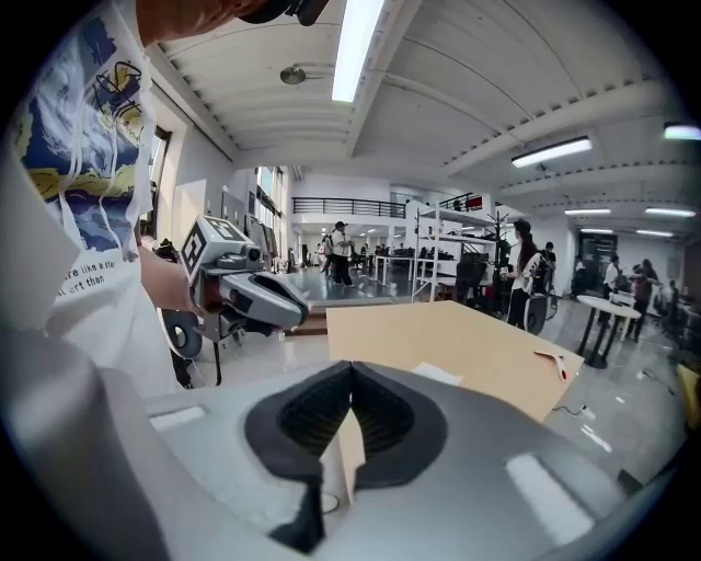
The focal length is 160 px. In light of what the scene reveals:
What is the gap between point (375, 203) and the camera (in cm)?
497.7

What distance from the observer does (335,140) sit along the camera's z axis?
214.3 centimetres

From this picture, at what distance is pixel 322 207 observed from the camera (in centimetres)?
486.8

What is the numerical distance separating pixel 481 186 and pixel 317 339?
4474 mm

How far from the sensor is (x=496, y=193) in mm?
2907

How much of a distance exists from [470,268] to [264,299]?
8.144ft

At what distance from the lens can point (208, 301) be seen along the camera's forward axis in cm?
16.0

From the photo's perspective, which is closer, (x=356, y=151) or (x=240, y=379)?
(x=240, y=379)

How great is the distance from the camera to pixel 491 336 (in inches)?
24.61

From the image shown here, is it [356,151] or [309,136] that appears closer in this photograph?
[309,136]

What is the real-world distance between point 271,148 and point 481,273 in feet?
12.22

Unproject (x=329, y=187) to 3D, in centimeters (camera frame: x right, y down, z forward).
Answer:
(-72.6, -285.3, 470.7)

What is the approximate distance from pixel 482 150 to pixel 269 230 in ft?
13.12

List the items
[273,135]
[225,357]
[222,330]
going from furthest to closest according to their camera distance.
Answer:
1. [273,135]
2. [225,357]
3. [222,330]

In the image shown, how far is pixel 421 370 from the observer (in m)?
0.34

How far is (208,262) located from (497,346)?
0.93 meters

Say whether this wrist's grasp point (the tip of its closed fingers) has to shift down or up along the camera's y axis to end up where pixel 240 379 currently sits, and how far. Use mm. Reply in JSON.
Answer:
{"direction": "down", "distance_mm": 906}

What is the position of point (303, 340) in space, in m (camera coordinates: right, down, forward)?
(-0.651, 0.817, 2.086)

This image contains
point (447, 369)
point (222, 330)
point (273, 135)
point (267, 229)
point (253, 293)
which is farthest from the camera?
point (267, 229)

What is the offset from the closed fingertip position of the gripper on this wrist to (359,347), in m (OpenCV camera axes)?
(0.037, 0.225, 0.532)

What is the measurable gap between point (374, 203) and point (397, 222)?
1.00 metres

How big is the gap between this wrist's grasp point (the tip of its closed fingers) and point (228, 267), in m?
0.17

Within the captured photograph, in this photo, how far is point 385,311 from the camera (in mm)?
1047

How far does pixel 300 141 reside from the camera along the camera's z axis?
2.11m

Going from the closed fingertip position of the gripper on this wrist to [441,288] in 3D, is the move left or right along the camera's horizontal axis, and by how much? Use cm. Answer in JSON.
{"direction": "right", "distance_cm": 146.7}

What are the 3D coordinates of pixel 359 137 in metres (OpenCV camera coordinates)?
(0.110, -2.130, 2.014)

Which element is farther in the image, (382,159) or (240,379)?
(382,159)
